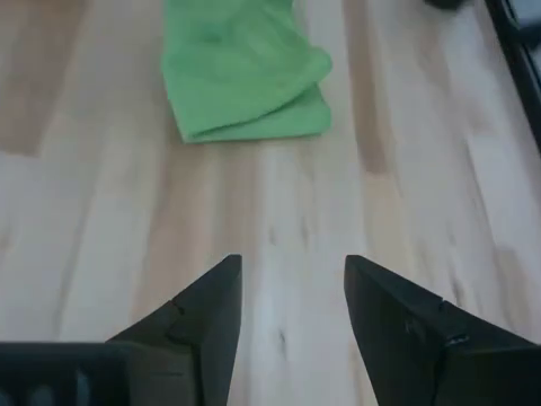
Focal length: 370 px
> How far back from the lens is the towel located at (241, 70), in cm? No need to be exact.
32
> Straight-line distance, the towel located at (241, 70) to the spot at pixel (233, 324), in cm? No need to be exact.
28
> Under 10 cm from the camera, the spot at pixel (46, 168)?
no
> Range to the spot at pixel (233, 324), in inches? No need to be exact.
3
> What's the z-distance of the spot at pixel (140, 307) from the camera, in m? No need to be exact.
0.24
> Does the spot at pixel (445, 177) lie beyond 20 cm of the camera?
yes
